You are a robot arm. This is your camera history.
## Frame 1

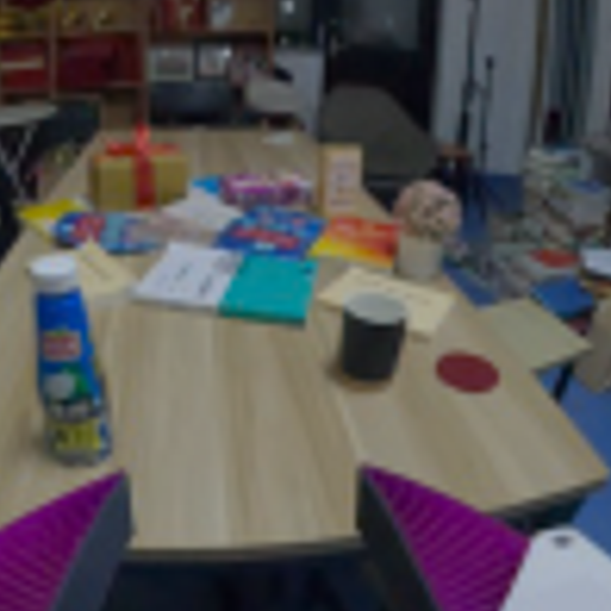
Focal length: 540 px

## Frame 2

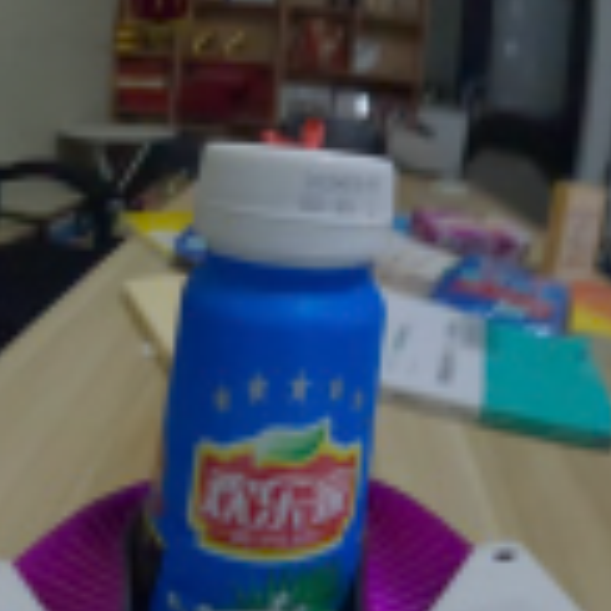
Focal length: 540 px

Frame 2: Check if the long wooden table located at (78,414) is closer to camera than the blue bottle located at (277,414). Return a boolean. false
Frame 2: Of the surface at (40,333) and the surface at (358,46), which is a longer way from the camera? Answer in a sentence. I think the surface at (358,46).
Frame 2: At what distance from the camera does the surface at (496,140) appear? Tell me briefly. 340.5 cm, roughly.
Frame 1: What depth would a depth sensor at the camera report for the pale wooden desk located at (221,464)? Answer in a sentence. I'd estimate 55.6 cm.
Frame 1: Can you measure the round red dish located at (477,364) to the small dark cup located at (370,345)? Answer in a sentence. It comes to 19.4 cm.
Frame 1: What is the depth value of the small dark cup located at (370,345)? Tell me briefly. Around 66.1 cm.
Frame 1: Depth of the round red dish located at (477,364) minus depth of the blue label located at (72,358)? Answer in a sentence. It's 28.1 cm deeper.
